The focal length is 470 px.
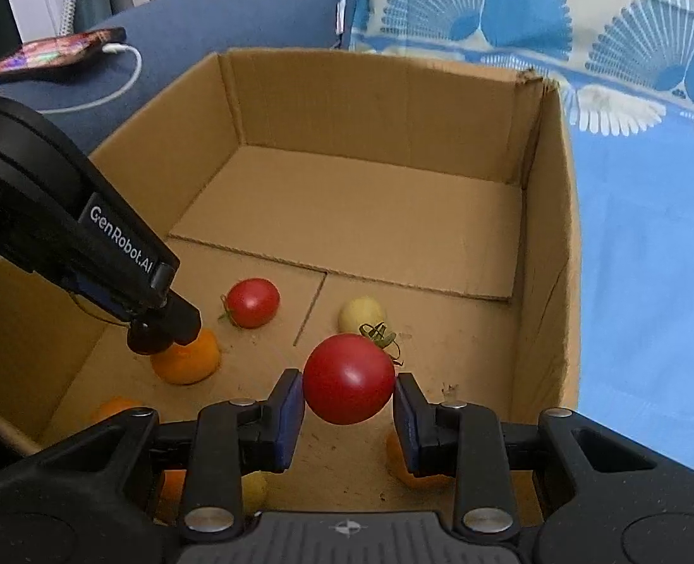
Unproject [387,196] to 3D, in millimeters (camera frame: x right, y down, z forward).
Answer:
(33, -69, 376)

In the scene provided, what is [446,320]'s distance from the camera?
0.965ft

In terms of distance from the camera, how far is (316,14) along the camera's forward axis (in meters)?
0.549

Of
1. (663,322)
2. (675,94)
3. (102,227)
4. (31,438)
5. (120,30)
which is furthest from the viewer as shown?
(675,94)

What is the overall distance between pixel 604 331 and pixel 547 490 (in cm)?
27.5

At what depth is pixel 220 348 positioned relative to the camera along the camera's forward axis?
293 mm

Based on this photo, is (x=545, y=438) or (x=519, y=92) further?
(x=519, y=92)

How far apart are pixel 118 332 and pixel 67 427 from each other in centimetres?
7.7

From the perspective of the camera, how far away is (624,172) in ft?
1.395

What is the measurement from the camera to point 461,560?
1.96 inches

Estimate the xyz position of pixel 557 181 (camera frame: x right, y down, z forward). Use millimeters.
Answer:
(118, -56, 244)

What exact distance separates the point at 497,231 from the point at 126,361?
27.7 cm

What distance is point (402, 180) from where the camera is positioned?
39.0 centimetres

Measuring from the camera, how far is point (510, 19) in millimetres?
550

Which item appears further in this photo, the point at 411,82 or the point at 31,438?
the point at 411,82

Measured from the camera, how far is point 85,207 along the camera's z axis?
0.359 ft

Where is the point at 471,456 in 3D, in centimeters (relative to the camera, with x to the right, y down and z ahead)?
(2.1, 3.0, 7.6)

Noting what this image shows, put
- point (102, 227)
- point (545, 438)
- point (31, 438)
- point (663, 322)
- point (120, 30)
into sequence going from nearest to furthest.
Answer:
point (545, 438) → point (102, 227) → point (31, 438) → point (663, 322) → point (120, 30)

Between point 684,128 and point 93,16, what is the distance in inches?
39.24

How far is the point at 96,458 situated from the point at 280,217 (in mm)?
303

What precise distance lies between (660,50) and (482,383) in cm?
54.3

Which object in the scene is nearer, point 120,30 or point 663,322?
point 663,322

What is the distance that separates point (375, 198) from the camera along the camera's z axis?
376mm
